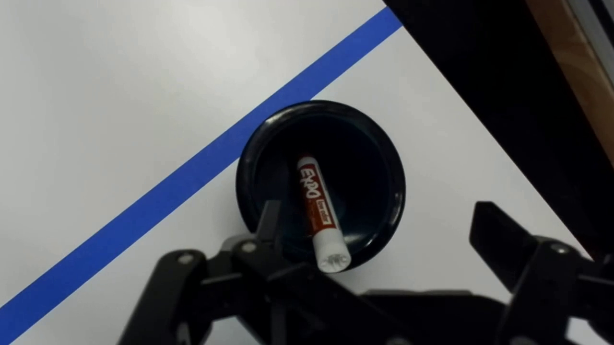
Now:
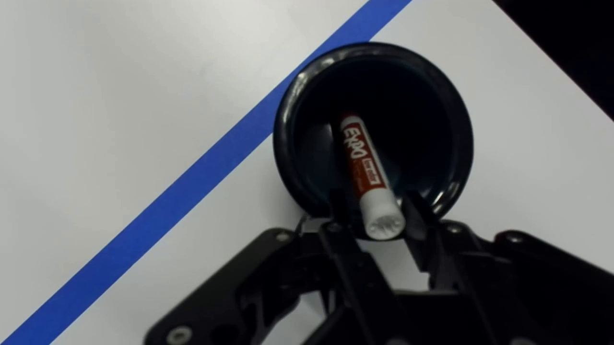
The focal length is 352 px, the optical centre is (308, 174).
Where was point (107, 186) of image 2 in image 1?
[70, 199]
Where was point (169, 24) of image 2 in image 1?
[145, 50]
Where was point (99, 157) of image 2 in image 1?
[64, 170]
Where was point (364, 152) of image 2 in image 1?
[318, 193]
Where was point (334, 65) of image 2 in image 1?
[296, 117]
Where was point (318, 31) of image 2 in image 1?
[284, 72]
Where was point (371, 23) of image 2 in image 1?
[329, 72]
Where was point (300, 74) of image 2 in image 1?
[267, 120]
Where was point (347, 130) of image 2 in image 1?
[303, 170]
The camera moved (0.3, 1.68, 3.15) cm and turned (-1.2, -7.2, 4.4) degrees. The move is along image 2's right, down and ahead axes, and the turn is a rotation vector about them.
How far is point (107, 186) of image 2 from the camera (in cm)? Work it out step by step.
Match in image 1: (70, 199)
Lens distortion: small
Without the rotation = (70, 199) rotated by (1.2, 7.2, -4.4) degrees = (132, 205)
Disparity in x = 132 - 107 = 25 px
Pixels from centre = 132 - 308 = -176 px
Depth = (focal length * move right - pixels from centre * move ahead) / disparity = (352 * 0.3 - (-176) * 3.15) / 25 = (105.6 - (-554.4)) / 25 = 660 / 25 = 26.4 cm
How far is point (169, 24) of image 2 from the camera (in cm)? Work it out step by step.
Match in image 1: (145, 50)
Lens distortion: small
Without the rotation = (145, 50) rotated by (1.2, 7.2, -4.4) degrees = (186, 59)
Disparity in y = 59 - 24 = 35 px
Pixels from centre = 59 - 174 = -115 px
Depth = (focal length * move down - pixels from centre * move ahead) / disparity = (352 * 1.68 - (-115) * 3.15) / 35 = (591.36 - (-362.25)) / 35 = 953.61 / 35 = 27.2 cm
